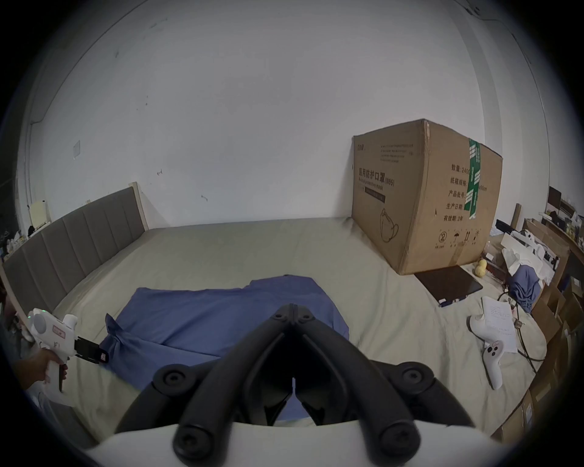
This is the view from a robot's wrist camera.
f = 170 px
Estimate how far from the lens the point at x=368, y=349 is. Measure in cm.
28.8 centimeters
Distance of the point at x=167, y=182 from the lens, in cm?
94.3 centimeters
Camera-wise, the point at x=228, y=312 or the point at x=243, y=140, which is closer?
The point at x=228, y=312
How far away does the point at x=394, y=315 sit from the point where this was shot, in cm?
35.8 centimeters
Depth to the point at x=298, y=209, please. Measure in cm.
104.5 centimeters
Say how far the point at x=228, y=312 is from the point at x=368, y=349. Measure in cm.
34.9 centimeters
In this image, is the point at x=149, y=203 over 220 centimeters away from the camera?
No
